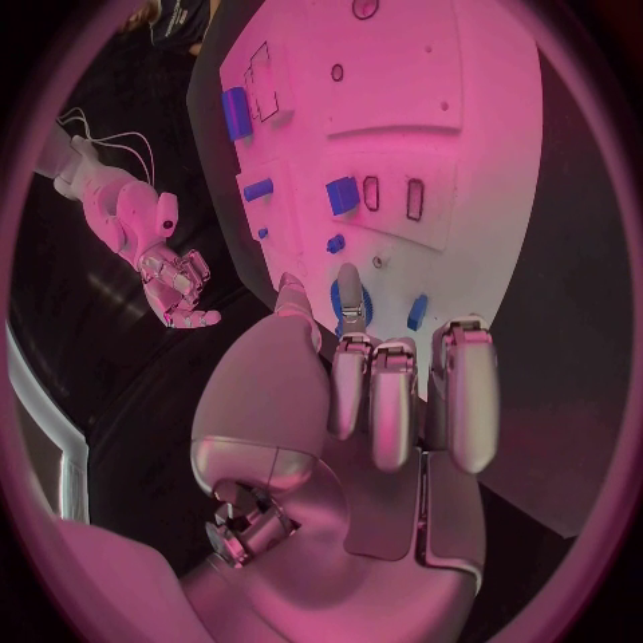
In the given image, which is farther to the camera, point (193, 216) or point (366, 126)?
point (193, 216)

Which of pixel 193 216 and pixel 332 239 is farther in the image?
pixel 193 216

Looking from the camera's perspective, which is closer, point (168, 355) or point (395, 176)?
point (395, 176)

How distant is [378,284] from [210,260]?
40.49 inches

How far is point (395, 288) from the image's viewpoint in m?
0.17

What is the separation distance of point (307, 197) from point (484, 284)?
188mm

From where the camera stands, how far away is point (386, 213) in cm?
13.1

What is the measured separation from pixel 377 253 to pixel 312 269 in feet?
0.36

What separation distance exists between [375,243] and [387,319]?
0.07 metres

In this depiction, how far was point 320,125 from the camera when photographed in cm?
13.0

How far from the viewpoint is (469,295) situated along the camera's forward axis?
0.380ft

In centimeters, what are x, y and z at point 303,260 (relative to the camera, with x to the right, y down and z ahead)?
(-3.1, -7.3, 25.5)

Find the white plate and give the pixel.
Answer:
[496,161]

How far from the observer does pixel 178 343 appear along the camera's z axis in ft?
2.45

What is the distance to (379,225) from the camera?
0.14 m

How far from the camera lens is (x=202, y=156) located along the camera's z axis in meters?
0.33

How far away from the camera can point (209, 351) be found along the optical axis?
0.69m

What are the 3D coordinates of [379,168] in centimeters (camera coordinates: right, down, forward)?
(4.2, -9.4, 11.4)
